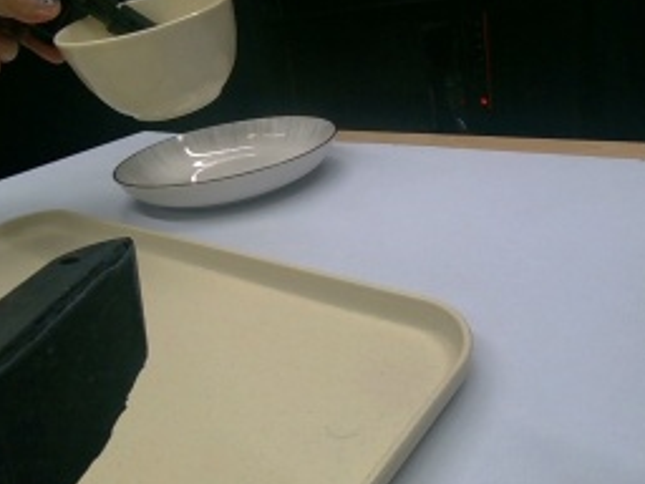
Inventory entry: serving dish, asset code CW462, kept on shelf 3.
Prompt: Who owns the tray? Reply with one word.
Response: Unknown

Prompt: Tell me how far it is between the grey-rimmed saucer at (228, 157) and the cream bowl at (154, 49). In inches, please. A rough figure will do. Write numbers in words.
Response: Seven inches.

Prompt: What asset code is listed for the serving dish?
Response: CW462

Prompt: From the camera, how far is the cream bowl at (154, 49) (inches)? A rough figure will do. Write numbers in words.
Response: Fourteen inches.

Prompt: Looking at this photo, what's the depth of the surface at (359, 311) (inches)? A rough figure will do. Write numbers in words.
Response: Ten inches.

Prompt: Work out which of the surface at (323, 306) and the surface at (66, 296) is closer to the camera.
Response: The surface at (66, 296).

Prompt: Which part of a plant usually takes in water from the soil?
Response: The roots

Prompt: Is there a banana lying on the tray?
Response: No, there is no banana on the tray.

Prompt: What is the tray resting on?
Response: A pale, flat tabletop

